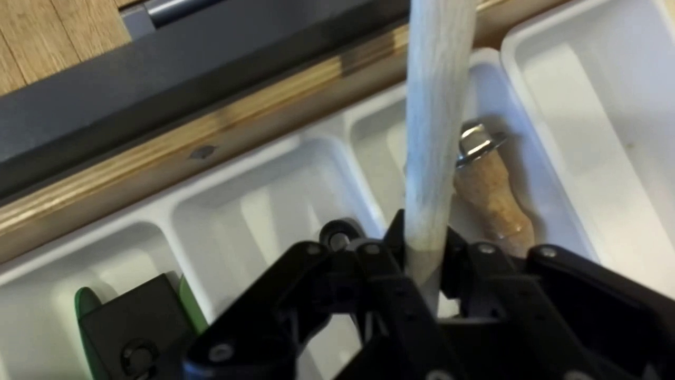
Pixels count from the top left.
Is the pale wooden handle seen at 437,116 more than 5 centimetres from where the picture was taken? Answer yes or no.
Yes.
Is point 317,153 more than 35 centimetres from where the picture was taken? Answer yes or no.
No.
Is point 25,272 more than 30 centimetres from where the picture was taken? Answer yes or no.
No.
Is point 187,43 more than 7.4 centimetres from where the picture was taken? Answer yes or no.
Yes.
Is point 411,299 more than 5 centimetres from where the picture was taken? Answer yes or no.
Yes.
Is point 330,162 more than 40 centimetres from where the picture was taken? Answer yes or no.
No.
